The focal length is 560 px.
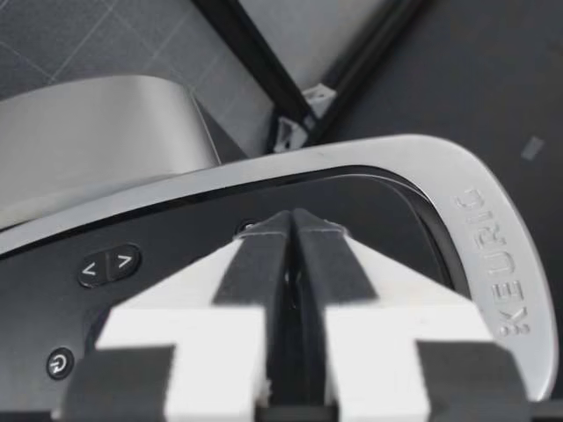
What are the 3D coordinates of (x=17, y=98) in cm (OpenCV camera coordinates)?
(-10.9, -4.3, 21.7)

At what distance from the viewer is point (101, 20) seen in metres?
0.304

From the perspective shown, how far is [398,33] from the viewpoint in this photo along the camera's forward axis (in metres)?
0.476

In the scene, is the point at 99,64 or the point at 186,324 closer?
the point at 186,324

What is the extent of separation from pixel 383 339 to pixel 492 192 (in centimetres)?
11.1

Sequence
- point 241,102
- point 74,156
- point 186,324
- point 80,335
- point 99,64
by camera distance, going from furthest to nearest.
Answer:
point 241,102 → point 99,64 → point 74,156 → point 80,335 → point 186,324

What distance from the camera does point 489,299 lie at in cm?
15.4

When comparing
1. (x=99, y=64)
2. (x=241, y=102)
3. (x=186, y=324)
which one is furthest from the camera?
(x=241, y=102)

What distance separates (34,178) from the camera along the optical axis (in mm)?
198

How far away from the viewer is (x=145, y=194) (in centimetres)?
17.9

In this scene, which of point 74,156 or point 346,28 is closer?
point 74,156

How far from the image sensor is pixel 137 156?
7.90 inches

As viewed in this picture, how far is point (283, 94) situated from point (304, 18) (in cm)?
6.0

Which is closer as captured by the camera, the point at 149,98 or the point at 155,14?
the point at 149,98

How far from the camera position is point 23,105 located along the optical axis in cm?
21.4

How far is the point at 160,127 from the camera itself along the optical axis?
210 millimetres

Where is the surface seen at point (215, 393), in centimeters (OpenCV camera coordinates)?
(-0.8, 1.8, 5.5)

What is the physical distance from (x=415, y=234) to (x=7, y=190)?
0.142 metres

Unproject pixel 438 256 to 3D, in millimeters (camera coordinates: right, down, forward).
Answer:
(39, 14, 156)

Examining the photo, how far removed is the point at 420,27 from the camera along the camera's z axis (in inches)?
18.59

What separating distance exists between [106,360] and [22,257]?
139 mm

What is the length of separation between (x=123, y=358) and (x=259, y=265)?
0.100 ft
